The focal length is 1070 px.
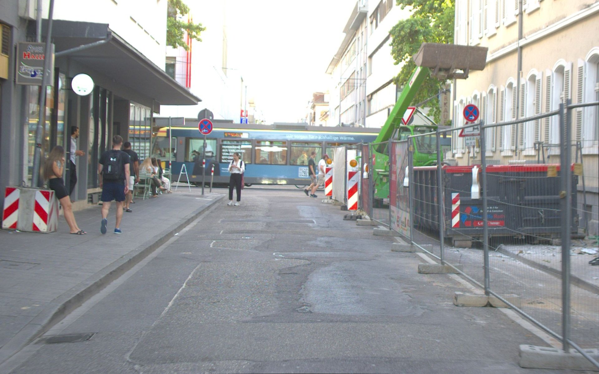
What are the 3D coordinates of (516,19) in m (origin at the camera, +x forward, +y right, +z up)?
(32.32, 6.62, 4.92)

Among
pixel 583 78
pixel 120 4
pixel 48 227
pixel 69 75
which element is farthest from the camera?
pixel 120 4

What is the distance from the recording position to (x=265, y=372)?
783cm

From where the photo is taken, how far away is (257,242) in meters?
19.3

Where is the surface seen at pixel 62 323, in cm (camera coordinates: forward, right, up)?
(1036, -228, -135)

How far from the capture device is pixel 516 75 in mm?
32453

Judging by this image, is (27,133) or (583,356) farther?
(27,133)

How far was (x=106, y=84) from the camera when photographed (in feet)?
91.5

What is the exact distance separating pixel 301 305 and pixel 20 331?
3069mm

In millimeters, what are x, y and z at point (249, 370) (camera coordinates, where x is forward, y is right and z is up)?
(8028, -358, -1395)

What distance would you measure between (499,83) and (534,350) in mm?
27747

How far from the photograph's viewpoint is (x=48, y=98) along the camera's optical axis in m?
21.3

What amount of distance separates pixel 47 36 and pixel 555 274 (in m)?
10.2

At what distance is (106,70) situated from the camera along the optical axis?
27.7 m

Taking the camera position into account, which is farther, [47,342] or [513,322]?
[513,322]

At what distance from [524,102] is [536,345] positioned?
22738 millimetres

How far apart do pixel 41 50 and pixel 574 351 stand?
1358 cm

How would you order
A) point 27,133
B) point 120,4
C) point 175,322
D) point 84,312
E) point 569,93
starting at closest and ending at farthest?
point 175,322 → point 84,312 → point 27,133 → point 569,93 → point 120,4

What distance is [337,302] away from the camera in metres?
11.6

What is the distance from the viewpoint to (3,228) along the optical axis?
18.2 meters

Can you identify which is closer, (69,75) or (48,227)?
(48,227)

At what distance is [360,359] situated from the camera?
27.1 feet

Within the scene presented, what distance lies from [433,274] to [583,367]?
6.95 m
